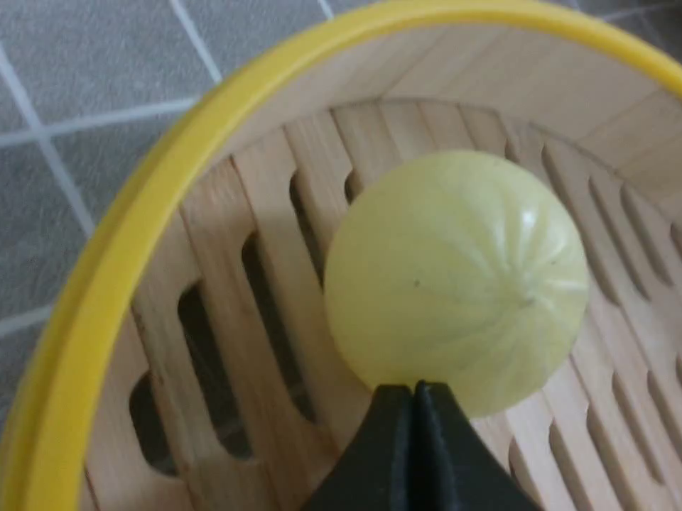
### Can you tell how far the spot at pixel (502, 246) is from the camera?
The camera is 4 in from the spot at pixel (502, 246).

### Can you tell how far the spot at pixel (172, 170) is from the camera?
The camera is 4 in from the spot at pixel (172, 170).

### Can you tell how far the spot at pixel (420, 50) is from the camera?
The camera is 6 in from the spot at pixel (420, 50).

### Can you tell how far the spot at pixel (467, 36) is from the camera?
The camera is 6 in from the spot at pixel (467, 36).

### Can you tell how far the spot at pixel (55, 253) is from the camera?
The camera is 5 in from the spot at pixel (55, 253).

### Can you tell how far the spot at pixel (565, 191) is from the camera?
The camera is 8 in from the spot at pixel (565, 191).

